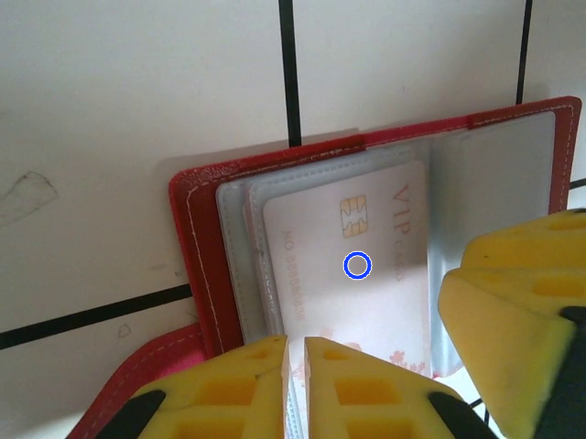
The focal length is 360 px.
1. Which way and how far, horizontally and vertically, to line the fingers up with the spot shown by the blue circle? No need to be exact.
2 cm to the right; 1 cm up
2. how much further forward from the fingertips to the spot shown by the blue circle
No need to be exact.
2 cm
